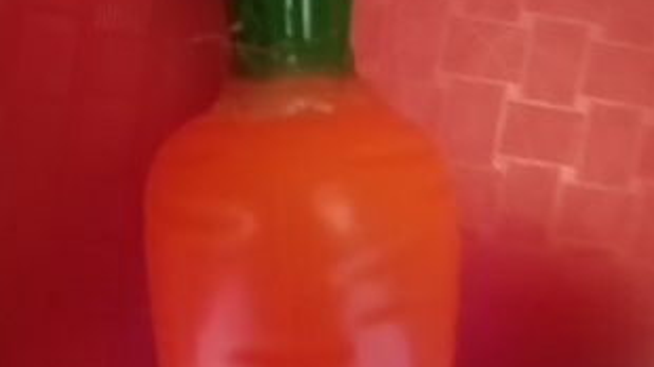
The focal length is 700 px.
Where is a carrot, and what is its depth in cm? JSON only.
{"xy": [300, 205], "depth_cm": 5.3}
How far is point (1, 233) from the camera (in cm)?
7.9
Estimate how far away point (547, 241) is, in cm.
8.3
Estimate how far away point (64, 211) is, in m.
0.079
